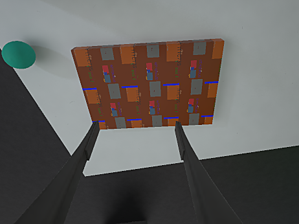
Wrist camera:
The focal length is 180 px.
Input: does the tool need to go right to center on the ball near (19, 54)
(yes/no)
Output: No
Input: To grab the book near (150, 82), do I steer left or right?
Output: right
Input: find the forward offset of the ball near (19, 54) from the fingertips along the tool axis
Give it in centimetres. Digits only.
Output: 10.1
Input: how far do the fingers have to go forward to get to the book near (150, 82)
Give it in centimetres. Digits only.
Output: 11.6
